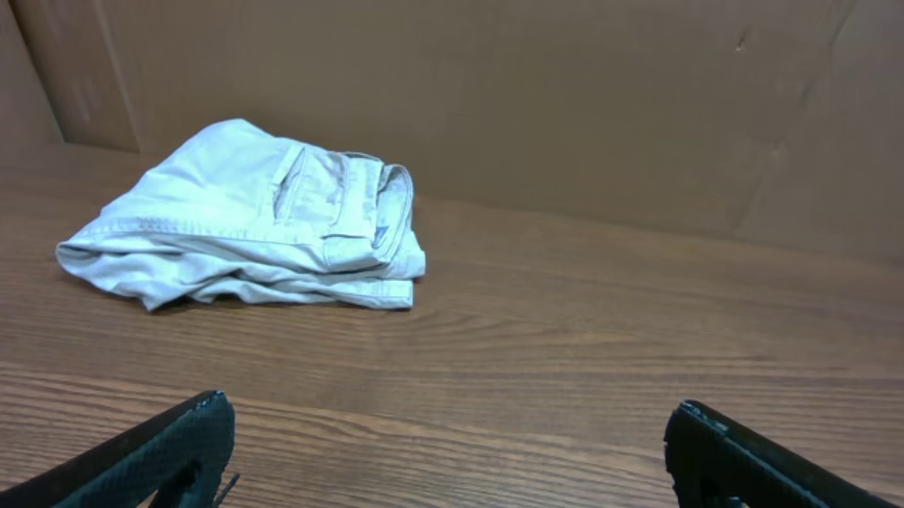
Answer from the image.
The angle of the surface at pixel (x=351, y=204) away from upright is 70 deg.
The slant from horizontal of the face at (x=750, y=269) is 0 deg.
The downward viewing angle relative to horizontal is 30 deg.
